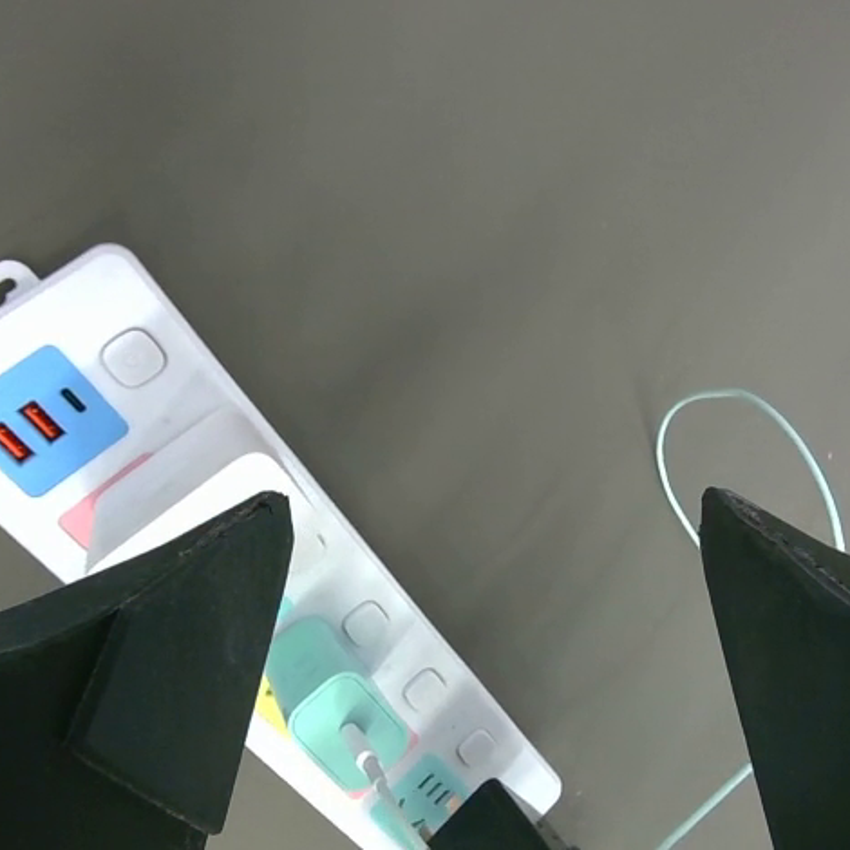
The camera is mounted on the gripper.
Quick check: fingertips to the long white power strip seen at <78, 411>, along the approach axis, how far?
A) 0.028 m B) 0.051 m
B)
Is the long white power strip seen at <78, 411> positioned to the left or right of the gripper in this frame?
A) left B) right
A)
